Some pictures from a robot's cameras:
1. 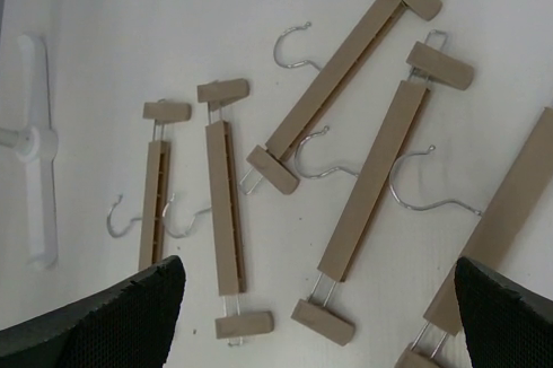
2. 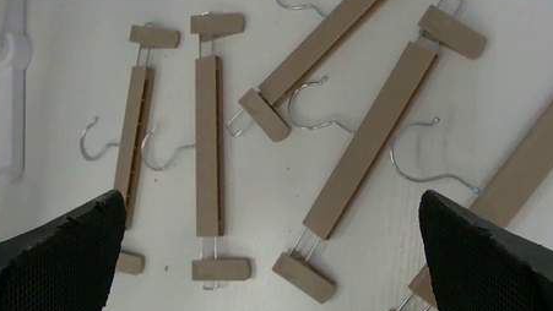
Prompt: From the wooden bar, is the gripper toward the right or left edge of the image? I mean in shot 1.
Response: left

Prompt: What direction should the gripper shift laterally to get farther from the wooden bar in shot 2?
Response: left

